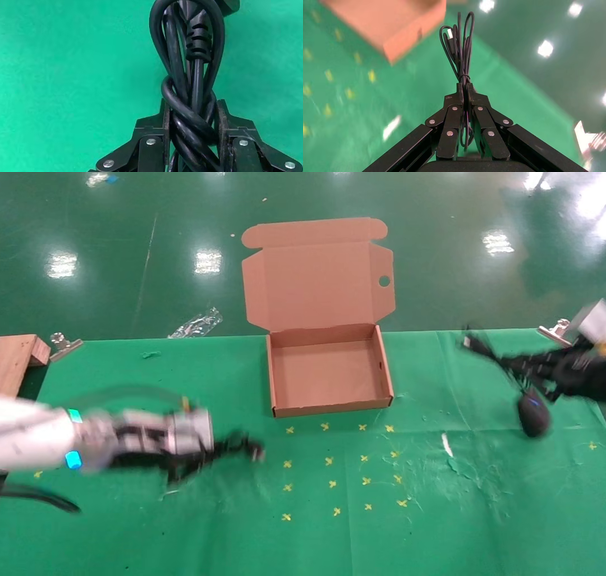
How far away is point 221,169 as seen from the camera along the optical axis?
0.129 meters

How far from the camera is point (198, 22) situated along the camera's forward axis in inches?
5.54

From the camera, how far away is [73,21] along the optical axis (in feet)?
0.875

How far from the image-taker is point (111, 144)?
25.7cm

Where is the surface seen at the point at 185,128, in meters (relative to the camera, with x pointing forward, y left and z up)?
(0.134, -0.017, -0.022)

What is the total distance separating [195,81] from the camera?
0.458 feet

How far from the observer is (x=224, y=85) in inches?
10.01

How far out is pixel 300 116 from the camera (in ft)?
0.763

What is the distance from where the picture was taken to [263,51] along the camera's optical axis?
0.247 m

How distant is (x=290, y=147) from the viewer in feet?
0.760
